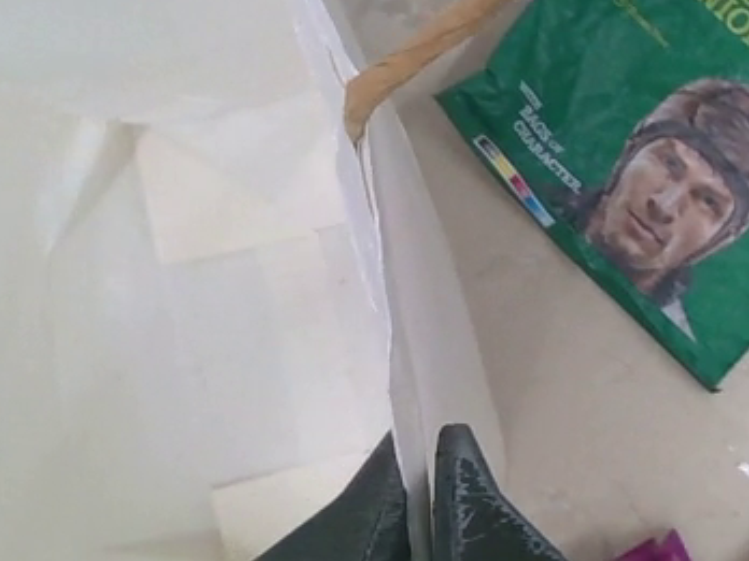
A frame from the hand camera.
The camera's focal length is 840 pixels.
gripper tip distance to the green bag located at (x=707, y=102): 31.0cm.
